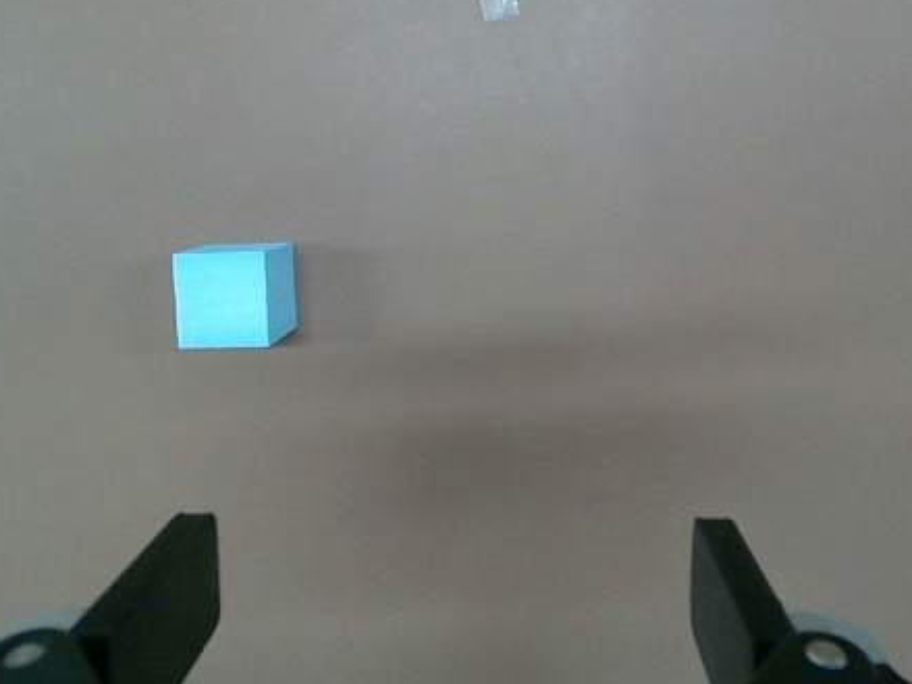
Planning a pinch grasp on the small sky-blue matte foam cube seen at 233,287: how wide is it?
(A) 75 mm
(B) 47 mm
(A) 75 mm
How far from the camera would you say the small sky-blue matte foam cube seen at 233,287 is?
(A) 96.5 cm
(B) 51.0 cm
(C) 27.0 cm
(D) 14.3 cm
(B) 51.0 cm
